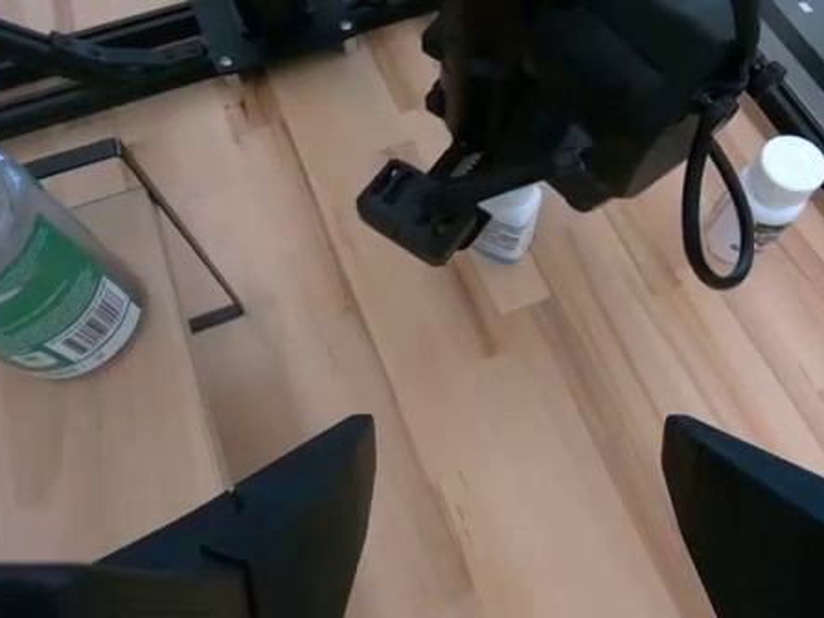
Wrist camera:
### If the bottle near 6,278 is nudged a bit to the left in the camera view, does the horizontal gap between it and the white cap near 788,171 shrink?
(1) yes
(2) no
(2)

### In the camera view, does sliding the white cap near 788,171 away from the bottle near 6,278 mean moving it right or left?
(1) left
(2) right
(2)

### If the items were listed from top to bottom as they appear in the image, would the bottle near 6,278 come before the white cap near 788,171?
(1) no
(2) yes
(1)

